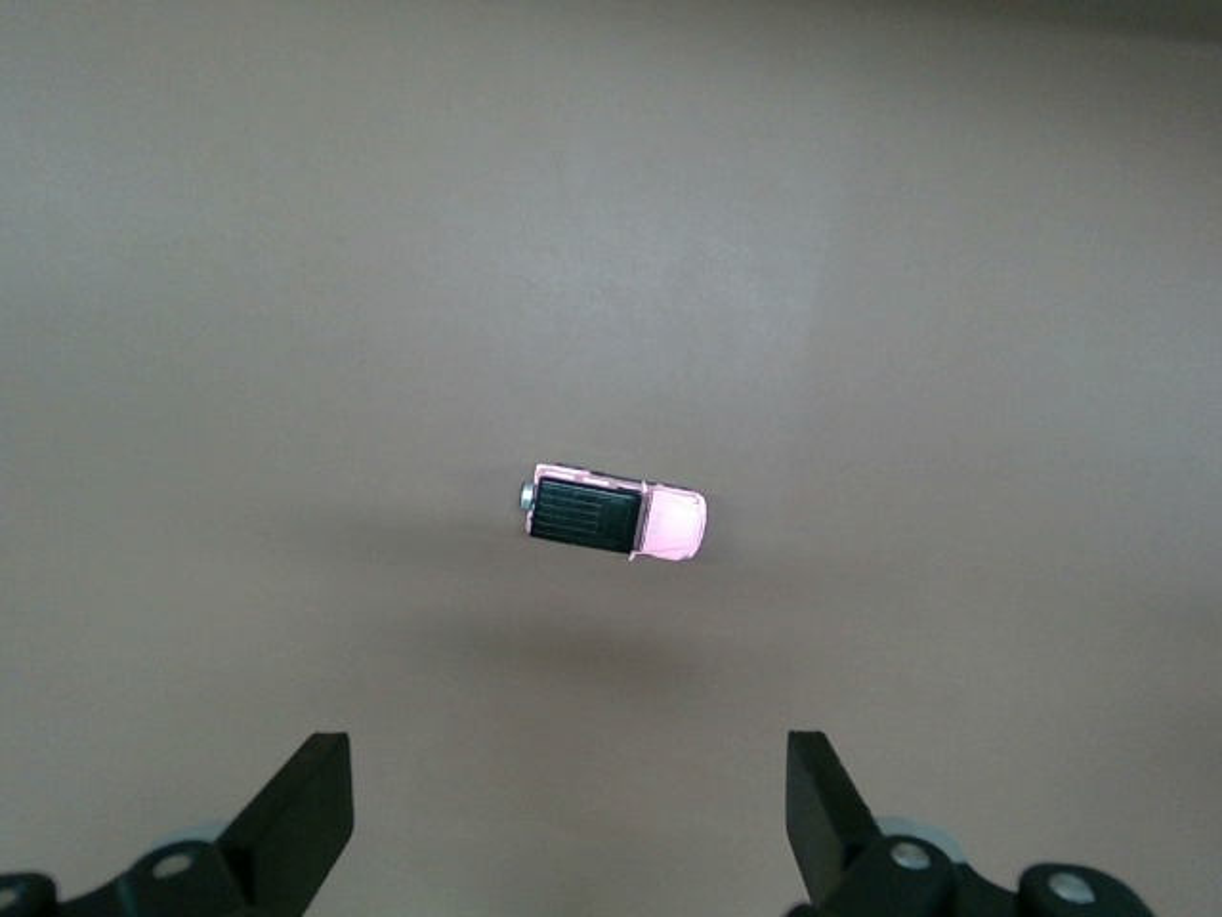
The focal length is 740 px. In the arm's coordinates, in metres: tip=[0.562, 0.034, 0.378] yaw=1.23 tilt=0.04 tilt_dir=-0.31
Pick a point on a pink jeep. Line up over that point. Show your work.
Pink jeep: at (583, 507)
Where the gripper would land: (601, 495)
Gap right in the picture ≈ -0.012 m
Gap up in the picture ≈ -0.008 m
Picture right, in the arm's axes = (cos(yaw), sin(yaw)) = (cos(1.23), sin(1.23)) = (0.334, 0.942)
Picture up, in the arm's axes = (-sin(yaw), cos(yaw)) = (-0.942, 0.334)
Move = gap right * picture right + gap up * picture up = -0.012 * (0.334, 0.942) + (-0.008) * (-0.942, 0.334) = (0.004, -0.014) m
Target = tip + move = (0.562, 0.034) + (0.004, -0.014) = (0.566, 0.020) m
Distance to move = sqrt(0.004^2 + (-0.014)^2) = 0.015 m
Already lined up (within 0.02 m)? 0.015 < 0.02, so yes
